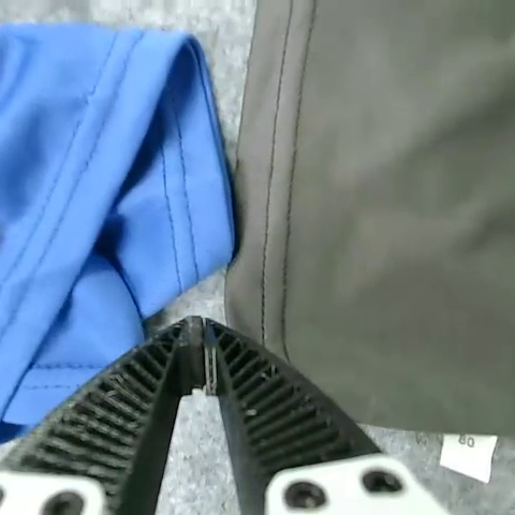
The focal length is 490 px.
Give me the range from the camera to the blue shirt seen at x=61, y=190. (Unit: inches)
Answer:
About 5.3 inches.
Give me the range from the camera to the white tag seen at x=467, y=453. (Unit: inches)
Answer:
About 6.3 inches.
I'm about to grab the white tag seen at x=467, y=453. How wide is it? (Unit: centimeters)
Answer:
About 1.6 centimeters.
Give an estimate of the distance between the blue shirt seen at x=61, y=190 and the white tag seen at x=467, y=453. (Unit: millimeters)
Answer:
About 152 millimeters.
